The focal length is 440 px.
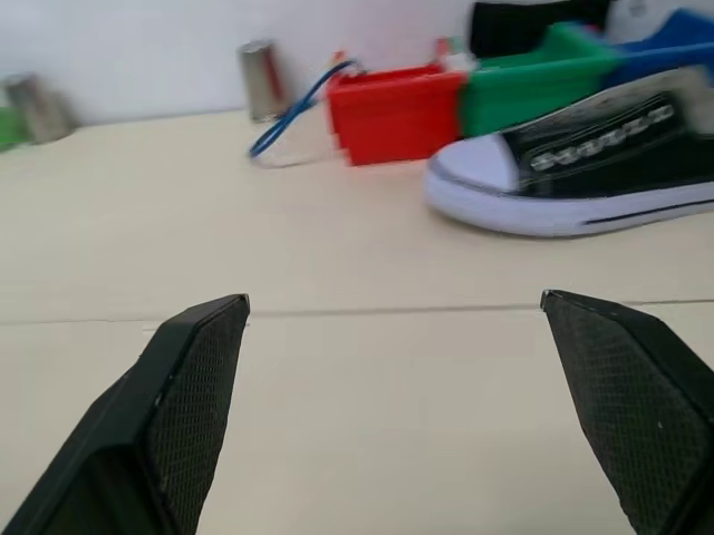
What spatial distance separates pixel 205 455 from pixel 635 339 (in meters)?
0.073

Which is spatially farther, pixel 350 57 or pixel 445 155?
pixel 350 57

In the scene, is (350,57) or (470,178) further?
(350,57)

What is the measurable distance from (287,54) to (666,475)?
23.48 inches

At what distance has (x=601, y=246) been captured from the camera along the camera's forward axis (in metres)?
0.273

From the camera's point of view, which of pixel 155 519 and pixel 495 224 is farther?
pixel 495 224

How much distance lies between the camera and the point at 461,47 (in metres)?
0.490

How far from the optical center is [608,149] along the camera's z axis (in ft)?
0.977

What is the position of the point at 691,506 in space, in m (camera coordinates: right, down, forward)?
(0.046, 0.033, 0.060)

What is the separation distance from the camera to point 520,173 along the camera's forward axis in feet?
0.997

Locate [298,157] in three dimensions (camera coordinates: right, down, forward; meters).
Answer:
(-0.054, -0.112, 0.447)

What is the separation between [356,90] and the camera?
1.255 feet

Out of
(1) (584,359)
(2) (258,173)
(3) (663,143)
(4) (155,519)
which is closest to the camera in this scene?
(4) (155,519)

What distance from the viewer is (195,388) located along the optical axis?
0.233 ft

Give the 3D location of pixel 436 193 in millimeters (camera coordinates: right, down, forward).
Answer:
(59, -52, 305)

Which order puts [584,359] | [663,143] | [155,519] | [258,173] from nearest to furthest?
1. [155,519]
2. [584,359]
3. [663,143]
4. [258,173]

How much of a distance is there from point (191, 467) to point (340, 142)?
380 millimetres

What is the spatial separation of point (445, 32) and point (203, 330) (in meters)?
0.549

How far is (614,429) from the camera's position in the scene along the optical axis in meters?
0.075

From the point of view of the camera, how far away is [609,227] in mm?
288

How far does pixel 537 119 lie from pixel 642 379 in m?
0.304

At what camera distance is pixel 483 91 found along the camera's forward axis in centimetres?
37.6

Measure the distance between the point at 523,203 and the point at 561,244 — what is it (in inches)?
1.40
